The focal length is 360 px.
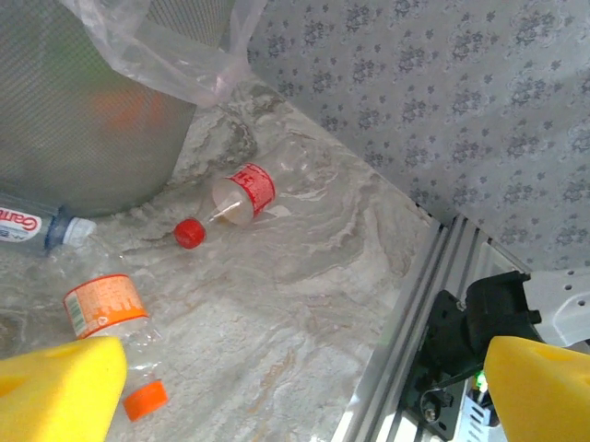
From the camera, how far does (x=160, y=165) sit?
387mm

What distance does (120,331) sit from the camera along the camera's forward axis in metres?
0.28

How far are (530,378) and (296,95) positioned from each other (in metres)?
0.73

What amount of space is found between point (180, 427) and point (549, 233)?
0.66 metres

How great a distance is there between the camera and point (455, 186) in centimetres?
67.6

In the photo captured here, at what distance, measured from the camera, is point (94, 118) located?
0.892 feet

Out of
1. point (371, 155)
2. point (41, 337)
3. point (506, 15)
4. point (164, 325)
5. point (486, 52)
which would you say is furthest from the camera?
point (371, 155)

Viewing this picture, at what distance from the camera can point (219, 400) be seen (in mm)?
331

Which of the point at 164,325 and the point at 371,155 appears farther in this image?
the point at 371,155

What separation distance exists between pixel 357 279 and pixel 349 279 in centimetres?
1.2

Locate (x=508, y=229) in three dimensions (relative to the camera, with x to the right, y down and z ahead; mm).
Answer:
(389, 15, 669)

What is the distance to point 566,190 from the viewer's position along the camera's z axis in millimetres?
587

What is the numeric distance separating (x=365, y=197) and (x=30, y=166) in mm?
448

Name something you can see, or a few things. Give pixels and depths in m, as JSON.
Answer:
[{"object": "bin", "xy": [84, 110], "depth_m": 0.265}, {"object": "aluminium rail", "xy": [414, 331], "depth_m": 0.479}]

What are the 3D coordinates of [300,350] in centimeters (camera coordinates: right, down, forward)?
(0.1, 14.0, 39.3)

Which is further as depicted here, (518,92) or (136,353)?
(518,92)

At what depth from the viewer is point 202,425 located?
0.31 metres

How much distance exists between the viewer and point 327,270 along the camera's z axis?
1.562ft
